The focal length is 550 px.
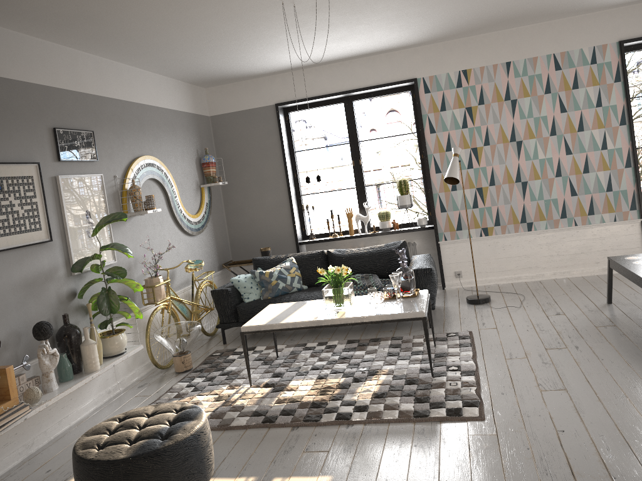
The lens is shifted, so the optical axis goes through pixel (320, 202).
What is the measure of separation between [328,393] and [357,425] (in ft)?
1.87

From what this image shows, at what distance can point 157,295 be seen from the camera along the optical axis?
204 inches

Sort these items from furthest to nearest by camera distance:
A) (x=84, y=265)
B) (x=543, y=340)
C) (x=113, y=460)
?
(x=543, y=340) > (x=84, y=265) > (x=113, y=460)

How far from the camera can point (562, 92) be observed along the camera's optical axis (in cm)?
644

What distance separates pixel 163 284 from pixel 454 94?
4.02m

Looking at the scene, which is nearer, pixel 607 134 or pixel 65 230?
pixel 65 230

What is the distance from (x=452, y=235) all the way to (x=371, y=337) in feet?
6.90

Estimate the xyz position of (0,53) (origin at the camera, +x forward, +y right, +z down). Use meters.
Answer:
(4.01, -2.32, -1.08)

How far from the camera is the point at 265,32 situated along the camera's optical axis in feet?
17.0

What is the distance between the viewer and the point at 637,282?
440cm

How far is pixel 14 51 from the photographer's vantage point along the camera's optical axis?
163 inches

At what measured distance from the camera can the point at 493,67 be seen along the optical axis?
259 inches

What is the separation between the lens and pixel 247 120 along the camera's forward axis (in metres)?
7.32

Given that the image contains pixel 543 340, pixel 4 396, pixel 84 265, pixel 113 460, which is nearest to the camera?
pixel 113 460

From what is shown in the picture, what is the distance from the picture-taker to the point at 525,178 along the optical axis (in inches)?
260

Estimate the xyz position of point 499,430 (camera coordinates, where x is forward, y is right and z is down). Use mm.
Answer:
(3153, 1014, 1297)

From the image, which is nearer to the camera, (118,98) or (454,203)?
(118,98)

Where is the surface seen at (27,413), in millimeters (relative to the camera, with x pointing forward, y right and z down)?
(3428, -1811, 1302)

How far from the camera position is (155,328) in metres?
5.50

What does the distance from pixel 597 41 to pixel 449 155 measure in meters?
2.07

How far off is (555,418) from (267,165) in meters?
4.91

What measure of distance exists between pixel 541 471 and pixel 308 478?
1.17 metres
